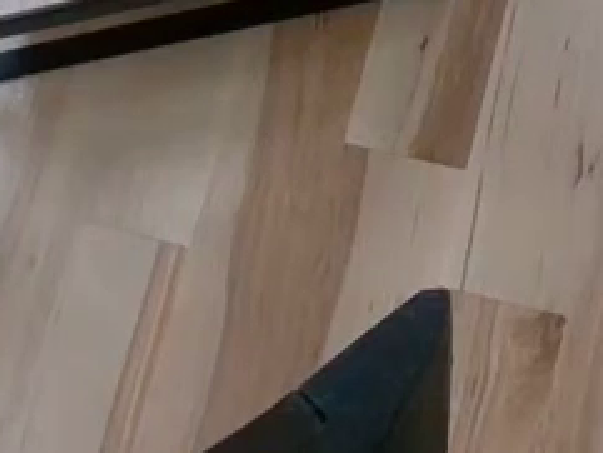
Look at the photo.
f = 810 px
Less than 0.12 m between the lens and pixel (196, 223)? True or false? false
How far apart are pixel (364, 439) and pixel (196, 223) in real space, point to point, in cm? 23.7 cm
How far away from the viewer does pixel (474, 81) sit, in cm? 27.2 cm
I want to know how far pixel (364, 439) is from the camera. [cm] 6.7 cm
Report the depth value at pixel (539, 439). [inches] 9.9 in
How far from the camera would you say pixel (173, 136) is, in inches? 12.1 in
